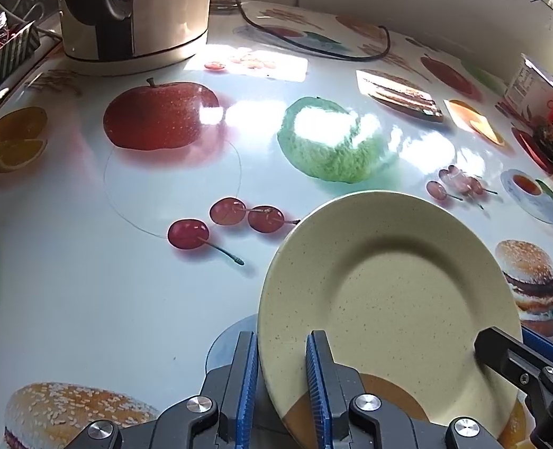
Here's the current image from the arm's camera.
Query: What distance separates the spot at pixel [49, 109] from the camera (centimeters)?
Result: Looks like 19.6 cm.
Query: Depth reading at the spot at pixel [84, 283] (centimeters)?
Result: Depth: 13.4 cm.
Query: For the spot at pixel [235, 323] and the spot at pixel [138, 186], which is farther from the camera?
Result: Farther: the spot at pixel [138, 186]
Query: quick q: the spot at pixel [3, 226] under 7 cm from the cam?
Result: Nope.
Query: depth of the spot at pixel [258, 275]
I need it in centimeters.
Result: It's 15.4 cm away.
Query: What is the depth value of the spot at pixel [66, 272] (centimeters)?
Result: It's roughly 13.5 cm from the lens.
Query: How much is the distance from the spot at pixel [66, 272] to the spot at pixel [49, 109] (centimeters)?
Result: It's about 14.9 cm.
